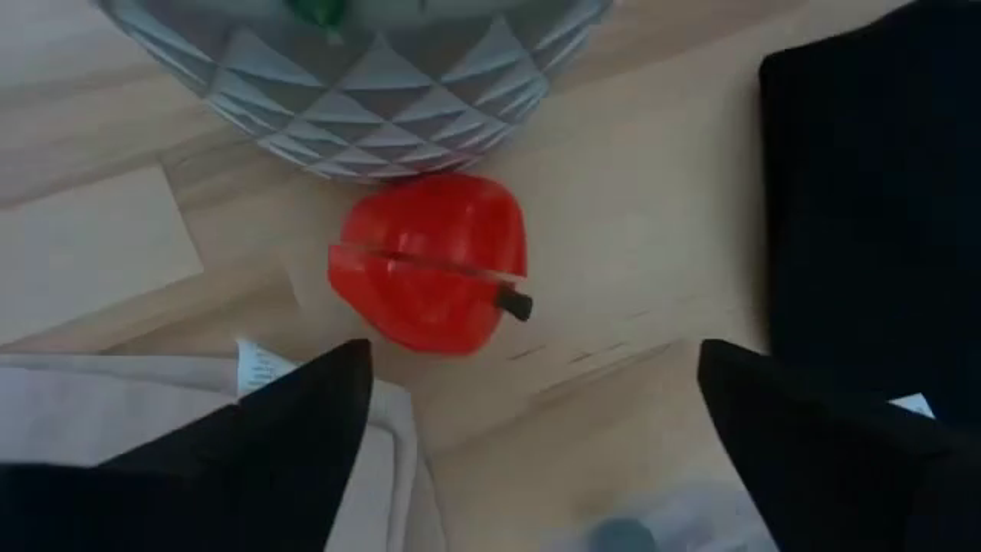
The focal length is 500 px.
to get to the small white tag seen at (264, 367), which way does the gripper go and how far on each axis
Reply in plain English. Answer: The small white tag seen at (264, 367) is 8.9 cm left, 3.0 cm down and 5.2 cm forward.
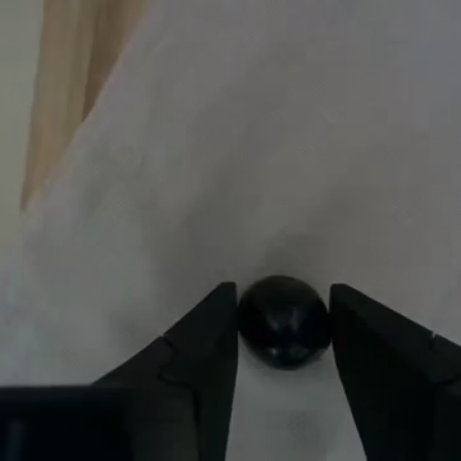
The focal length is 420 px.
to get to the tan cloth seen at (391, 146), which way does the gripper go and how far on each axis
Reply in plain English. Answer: The tan cloth seen at (391, 146) is 2.9 cm right, 3.9 cm up and 1.8 cm forward.
